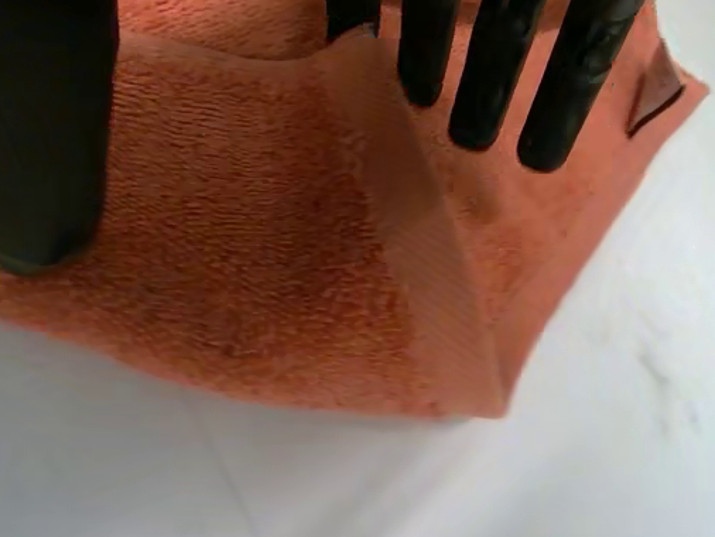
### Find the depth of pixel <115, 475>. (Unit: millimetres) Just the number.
109

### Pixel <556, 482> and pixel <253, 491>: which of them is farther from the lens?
pixel <556, 482>

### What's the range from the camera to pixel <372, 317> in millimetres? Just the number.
140

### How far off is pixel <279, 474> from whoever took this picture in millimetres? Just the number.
127

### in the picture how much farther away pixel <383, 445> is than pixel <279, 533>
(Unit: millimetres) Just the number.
20

